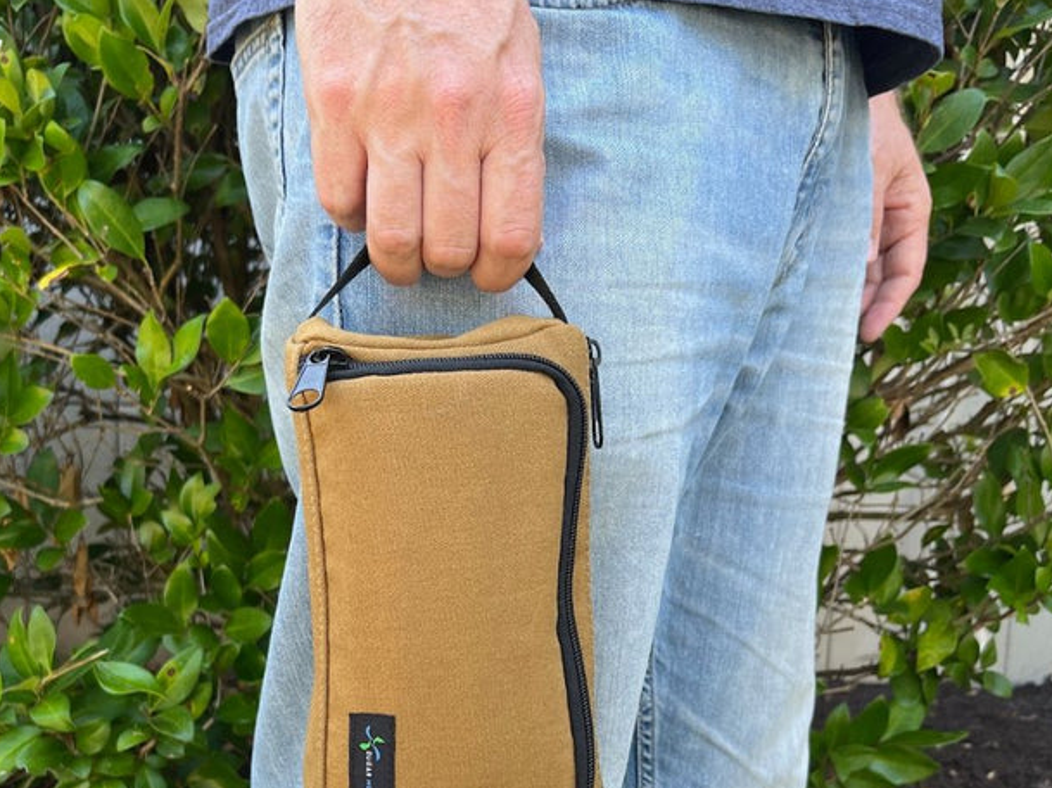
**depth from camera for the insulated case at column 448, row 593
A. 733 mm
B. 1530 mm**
A

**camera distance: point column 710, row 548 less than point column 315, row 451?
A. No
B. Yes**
A

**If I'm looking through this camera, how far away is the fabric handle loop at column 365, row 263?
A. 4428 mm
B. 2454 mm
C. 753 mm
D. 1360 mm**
C

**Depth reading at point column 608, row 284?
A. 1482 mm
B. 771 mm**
B

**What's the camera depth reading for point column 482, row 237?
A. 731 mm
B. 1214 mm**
A

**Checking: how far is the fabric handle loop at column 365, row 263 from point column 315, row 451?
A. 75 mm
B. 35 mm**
A

